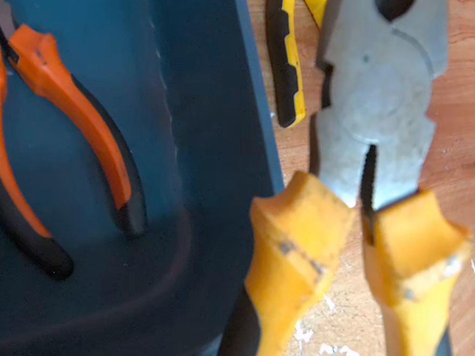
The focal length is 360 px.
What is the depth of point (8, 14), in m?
0.14
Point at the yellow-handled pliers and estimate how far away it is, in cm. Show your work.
Position in the image: (383, 48)
Endpoints: (253, 227), (470, 250)
Apparent span = √((470 − 253)² + (250 − 227)²) = 218 px
Physical span ≈ 4.3 cm
Distance from the camera = focal length × physical span / apparent span = 360 × 4.3 / 218 = 7.1 cm
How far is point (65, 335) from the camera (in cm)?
14.5
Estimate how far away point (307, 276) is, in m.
0.07
